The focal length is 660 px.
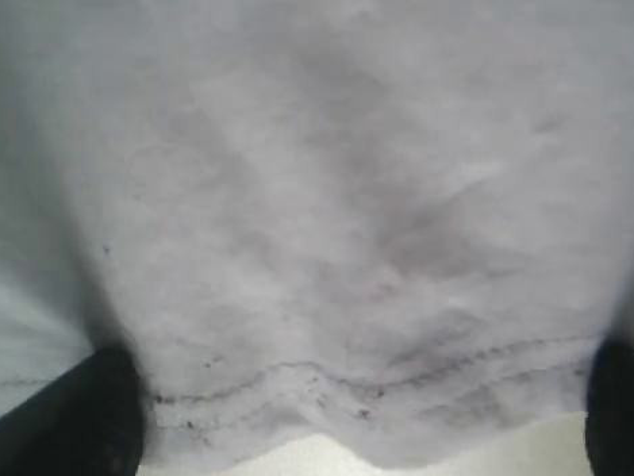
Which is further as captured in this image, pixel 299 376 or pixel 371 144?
pixel 299 376

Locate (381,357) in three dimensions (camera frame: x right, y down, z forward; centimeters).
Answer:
(1.1, 2.1, 11.5)

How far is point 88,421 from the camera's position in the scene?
0.332 ft

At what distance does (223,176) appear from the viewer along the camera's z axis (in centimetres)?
9.5

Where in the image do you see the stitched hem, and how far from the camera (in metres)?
(362,400), 0.119 metres

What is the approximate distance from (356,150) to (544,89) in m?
0.03

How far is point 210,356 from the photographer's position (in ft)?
0.39

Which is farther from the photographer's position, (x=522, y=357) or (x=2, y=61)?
(x=522, y=357)

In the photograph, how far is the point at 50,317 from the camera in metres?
0.11

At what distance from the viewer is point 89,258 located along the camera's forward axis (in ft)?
0.34

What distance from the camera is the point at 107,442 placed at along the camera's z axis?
0.354ft

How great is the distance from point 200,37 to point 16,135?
0.096 feet

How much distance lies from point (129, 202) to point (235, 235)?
1.6 cm

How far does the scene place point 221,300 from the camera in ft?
0.36

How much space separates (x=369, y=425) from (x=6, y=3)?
0.280 ft

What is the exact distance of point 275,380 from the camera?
0.395 feet

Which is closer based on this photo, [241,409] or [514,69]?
[514,69]

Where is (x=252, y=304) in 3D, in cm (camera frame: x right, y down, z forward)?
(-1.1, 1.1, 11.1)
